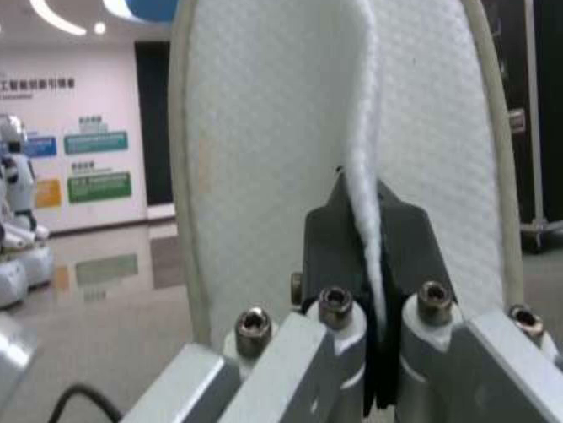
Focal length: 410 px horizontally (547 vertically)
Input: How far is pixel (x=8, y=218) to pixel (x=528, y=150)? Measure in m.
Output: approx. 3.47 metres
Input: How far is pixel (x=554, y=278) to pixel (x=27, y=279)? Measure in m.
Output: approx. 3.27 metres
Input: How far is pixel (x=515, y=18) to pixel (x=112, y=52)? Measure in m.
Output: approx. 5.56 metres
Input: what depth is pixel (x=515, y=18) at
Measure in m.
Output: approx. 2.17 metres
Input: Please identify which of pixel (x=8, y=218) and pixel (x=528, y=150) is nearest the camera.
Output: pixel (x=528, y=150)
